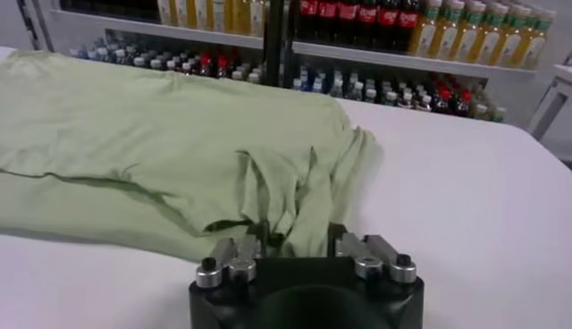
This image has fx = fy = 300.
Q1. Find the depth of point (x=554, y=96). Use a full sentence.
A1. Point (x=554, y=96) has a depth from the camera of 905 mm.

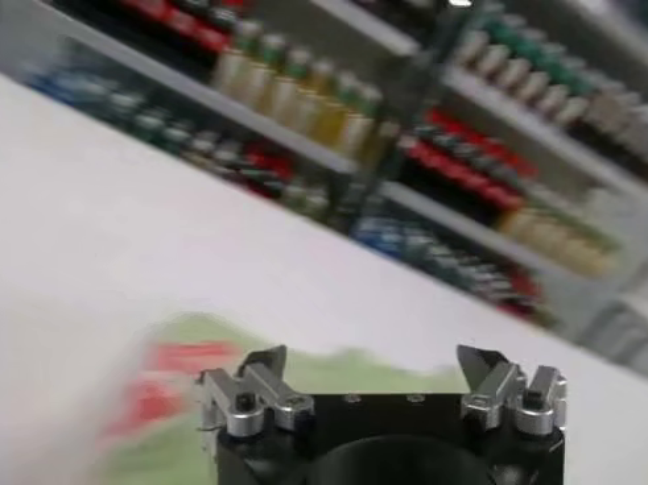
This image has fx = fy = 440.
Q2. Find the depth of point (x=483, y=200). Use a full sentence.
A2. Point (x=483, y=200) has a depth from the camera of 1353 mm.

